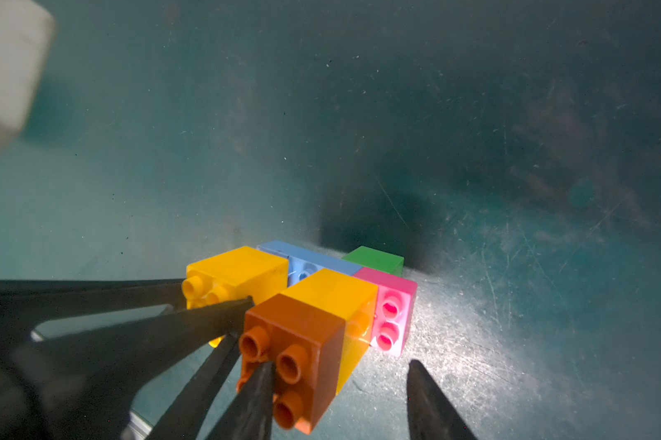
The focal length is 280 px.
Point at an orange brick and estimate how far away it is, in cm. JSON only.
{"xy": [292, 334], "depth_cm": 8.6}
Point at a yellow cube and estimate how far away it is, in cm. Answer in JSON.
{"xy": [342, 295], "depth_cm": 11.2}
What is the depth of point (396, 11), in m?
0.166
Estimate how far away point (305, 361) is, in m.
0.084
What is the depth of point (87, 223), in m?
0.315
